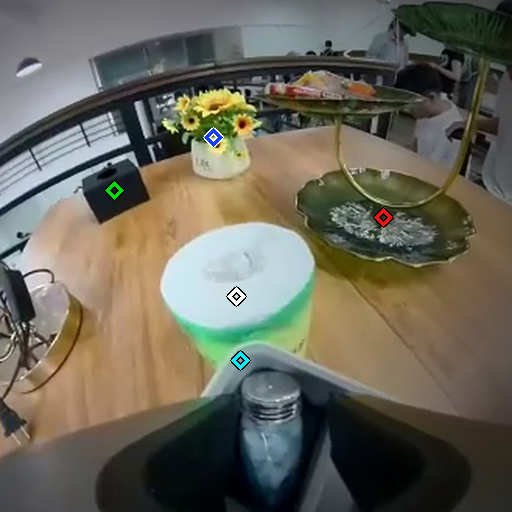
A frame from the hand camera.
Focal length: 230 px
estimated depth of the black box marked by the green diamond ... 37.8 centimetres
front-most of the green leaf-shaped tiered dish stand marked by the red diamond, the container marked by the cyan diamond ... the container
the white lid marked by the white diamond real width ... 9.3 centimetres
